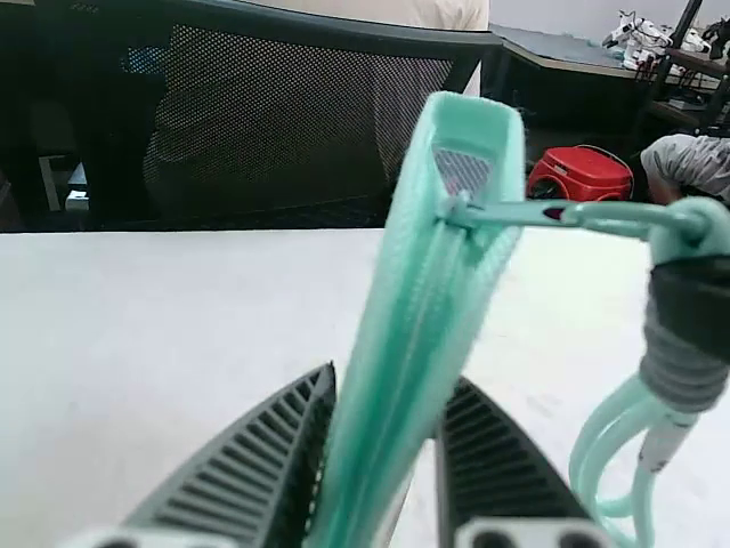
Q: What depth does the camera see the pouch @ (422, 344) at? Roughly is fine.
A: about 11 cm
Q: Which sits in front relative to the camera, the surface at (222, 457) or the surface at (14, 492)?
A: the surface at (222, 457)
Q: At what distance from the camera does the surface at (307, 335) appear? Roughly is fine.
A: about 38 cm
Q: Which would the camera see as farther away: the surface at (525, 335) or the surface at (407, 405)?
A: the surface at (525, 335)
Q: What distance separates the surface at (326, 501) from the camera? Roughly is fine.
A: about 11 cm
